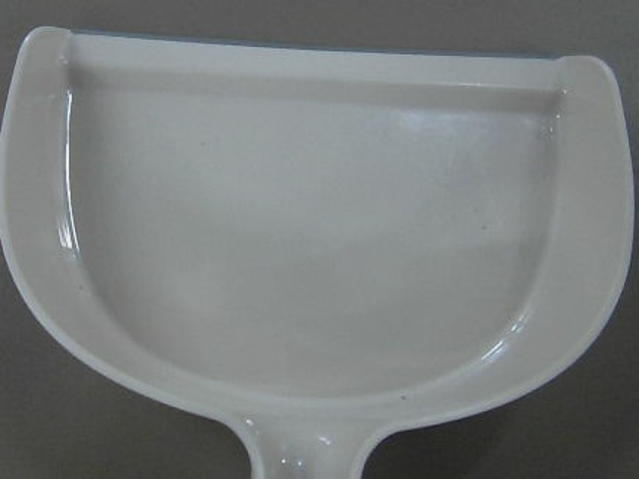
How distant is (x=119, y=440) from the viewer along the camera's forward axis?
261 millimetres

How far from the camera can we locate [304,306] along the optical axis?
0.897 feet

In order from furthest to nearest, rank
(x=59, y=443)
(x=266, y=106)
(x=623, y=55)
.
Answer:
(x=623, y=55), (x=266, y=106), (x=59, y=443)

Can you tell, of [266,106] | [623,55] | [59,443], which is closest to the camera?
[59,443]

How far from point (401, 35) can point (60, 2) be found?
0.531 ft

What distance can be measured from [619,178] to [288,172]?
0.134 m

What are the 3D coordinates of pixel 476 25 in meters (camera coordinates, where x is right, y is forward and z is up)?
(0.073, 0.326, 0.100)

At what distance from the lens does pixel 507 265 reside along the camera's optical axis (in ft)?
0.934

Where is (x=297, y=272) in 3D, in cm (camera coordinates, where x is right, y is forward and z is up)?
(-0.9, 27.7, -1.3)

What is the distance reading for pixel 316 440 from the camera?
22.8cm

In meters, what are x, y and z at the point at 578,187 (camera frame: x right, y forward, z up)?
(0.107, 0.292, 0.022)

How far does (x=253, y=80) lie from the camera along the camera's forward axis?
11.73 inches

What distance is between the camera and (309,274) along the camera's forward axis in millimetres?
277

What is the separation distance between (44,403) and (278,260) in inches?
4.27

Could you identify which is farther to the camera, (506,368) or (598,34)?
(598,34)

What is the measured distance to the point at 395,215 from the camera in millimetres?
287

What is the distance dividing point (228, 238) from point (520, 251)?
120 mm

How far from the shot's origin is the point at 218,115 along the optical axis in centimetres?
29.5

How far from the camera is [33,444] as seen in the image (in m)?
0.259

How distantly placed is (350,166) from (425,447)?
0.385 ft

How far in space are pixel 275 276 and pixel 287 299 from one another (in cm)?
1.0

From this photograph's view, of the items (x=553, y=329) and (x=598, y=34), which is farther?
(x=598, y=34)
